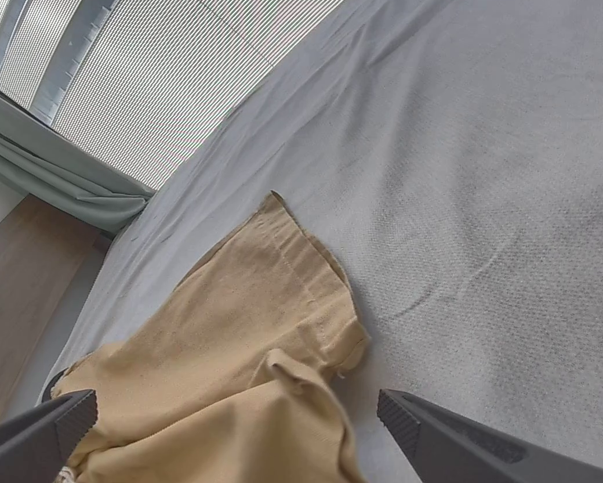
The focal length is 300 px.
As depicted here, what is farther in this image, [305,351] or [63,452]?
[305,351]

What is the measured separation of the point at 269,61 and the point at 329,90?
782 millimetres

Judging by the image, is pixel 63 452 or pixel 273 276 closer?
pixel 63 452

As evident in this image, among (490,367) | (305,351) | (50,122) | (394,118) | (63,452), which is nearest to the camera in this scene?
(63,452)

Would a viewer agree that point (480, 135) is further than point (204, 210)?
No

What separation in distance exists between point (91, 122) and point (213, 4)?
674mm

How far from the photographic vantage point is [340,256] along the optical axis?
0.203 metres

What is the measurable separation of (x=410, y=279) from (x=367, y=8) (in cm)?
62.2

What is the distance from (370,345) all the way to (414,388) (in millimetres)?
33

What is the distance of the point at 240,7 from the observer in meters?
0.885

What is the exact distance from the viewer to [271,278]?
22.1cm

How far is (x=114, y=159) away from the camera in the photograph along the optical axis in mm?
1099

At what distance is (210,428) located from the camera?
12.3 cm

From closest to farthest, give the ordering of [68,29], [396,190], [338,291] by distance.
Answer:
[338,291] → [396,190] → [68,29]

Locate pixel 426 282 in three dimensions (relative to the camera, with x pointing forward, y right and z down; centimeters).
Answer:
(15.0, 6.4, 2.0)

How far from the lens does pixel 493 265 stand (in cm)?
13.0

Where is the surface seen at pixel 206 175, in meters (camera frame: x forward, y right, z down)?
(0.647, -0.211, -0.151)

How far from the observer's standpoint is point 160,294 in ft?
1.345

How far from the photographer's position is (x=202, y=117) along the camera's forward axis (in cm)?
108.7

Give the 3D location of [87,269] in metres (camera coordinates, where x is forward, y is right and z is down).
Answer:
(1.077, -0.910, 0.124)

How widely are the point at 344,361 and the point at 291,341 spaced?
29 mm

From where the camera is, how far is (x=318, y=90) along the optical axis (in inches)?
17.21

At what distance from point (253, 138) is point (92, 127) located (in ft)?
3.054
